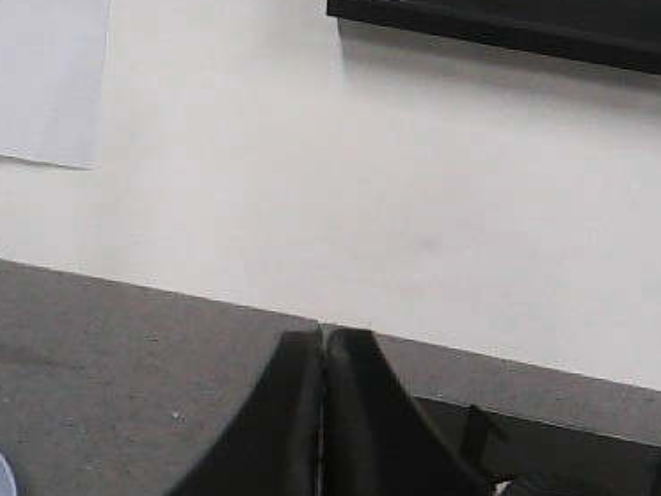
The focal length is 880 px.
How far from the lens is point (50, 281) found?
33.82 inches

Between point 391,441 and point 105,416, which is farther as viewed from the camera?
point 105,416

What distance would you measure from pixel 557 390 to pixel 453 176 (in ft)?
0.700

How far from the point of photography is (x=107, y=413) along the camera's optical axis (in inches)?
26.85

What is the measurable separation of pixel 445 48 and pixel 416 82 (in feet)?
0.127

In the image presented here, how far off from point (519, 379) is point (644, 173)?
0.710 feet

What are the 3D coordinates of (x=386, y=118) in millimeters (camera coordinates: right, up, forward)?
(52, 118, 787)

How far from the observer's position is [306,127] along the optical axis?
0.799 m

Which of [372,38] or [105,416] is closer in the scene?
[105,416]

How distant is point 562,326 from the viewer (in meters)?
0.845

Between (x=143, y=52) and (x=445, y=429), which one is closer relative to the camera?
(x=445, y=429)

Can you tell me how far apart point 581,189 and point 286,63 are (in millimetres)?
289

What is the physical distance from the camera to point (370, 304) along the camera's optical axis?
2.816 ft

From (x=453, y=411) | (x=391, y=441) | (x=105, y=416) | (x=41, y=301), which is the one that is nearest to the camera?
(x=391, y=441)

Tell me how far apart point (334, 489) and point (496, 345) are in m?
0.778

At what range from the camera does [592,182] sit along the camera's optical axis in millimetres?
789

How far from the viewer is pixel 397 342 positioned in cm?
84.8

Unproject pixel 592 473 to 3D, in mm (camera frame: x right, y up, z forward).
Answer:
(203, -173, 700)

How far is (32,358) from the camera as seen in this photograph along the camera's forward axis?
734 millimetres

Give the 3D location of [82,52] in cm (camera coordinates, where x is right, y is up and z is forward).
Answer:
(-22.4, 17.8, 78.9)

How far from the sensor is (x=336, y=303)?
0.862m

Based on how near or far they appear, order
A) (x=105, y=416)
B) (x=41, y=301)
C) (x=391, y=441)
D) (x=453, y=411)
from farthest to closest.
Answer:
(x=41, y=301) > (x=453, y=411) > (x=105, y=416) > (x=391, y=441)

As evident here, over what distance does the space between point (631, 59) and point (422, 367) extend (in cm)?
32.2
